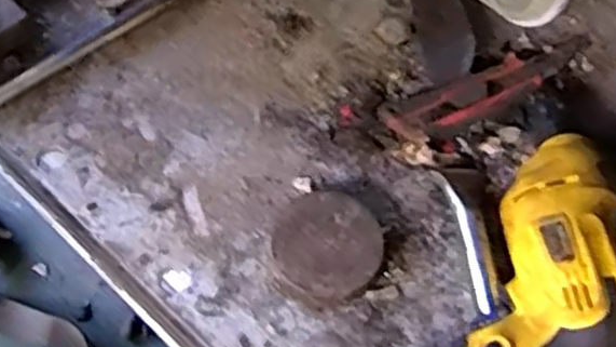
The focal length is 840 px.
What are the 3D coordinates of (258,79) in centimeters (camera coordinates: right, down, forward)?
(-4.2, -7.9, 70.9)

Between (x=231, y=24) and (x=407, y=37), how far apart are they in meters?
0.153

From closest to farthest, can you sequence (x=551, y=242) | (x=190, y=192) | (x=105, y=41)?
(x=551, y=242)
(x=190, y=192)
(x=105, y=41)

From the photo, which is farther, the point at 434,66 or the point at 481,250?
the point at 434,66

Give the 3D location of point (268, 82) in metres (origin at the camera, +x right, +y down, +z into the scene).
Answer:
(-0.034, -0.076, 0.708)

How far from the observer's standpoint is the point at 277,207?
2.124ft

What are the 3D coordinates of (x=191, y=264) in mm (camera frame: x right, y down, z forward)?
(-87, 68, 624)

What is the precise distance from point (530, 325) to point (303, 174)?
8.22 inches

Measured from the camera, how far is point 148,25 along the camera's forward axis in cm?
72.7

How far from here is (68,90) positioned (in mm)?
695

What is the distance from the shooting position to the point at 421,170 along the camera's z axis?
0.666 metres

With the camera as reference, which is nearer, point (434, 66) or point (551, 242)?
point (551, 242)

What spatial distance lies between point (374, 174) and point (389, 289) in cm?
9.7

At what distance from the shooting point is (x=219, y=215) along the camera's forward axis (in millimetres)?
645

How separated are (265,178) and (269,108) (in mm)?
66

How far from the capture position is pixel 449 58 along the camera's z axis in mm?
717

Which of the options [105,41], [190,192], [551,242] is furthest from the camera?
[105,41]

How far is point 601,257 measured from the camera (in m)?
0.557

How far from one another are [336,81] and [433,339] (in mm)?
232

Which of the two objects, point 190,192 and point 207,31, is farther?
point 207,31

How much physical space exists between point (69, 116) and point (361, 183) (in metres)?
0.246

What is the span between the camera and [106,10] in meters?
0.734

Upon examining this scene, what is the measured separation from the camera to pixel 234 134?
0.682m
